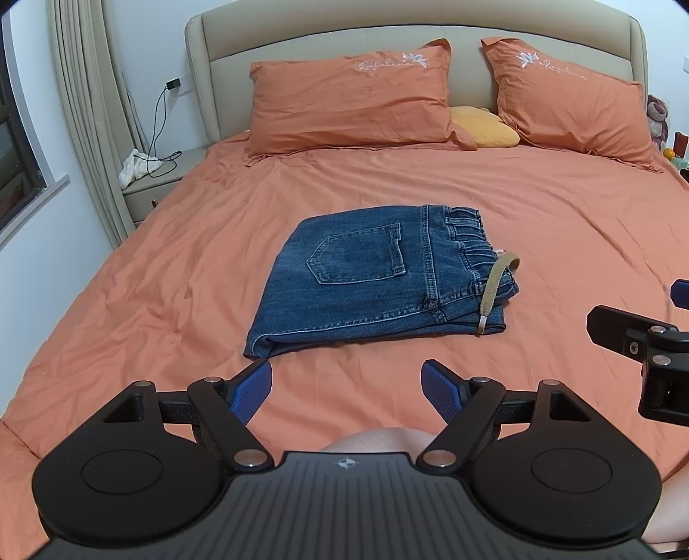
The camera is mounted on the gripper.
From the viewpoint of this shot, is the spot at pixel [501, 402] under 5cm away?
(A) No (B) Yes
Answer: (A)
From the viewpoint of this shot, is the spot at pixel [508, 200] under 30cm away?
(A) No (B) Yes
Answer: (A)
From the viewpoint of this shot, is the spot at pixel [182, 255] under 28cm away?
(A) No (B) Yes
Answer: (A)
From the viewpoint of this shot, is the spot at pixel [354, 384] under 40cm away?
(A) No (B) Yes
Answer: (B)
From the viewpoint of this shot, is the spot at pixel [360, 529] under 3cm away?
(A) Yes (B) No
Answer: (B)
